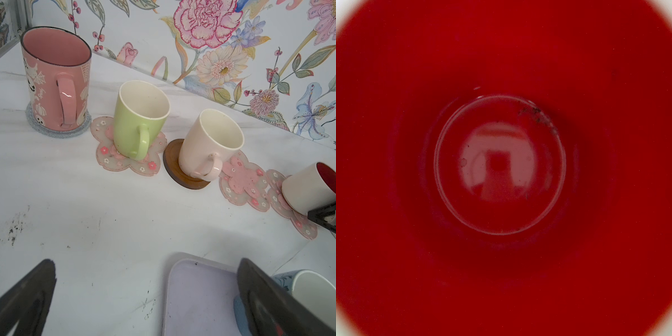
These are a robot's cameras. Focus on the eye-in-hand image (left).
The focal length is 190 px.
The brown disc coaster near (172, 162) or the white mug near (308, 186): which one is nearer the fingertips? The brown disc coaster.
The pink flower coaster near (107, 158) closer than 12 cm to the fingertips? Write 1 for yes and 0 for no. 0
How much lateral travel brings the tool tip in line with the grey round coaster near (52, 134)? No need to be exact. Left 15 cm.
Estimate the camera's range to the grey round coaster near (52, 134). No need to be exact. About 32 cm.
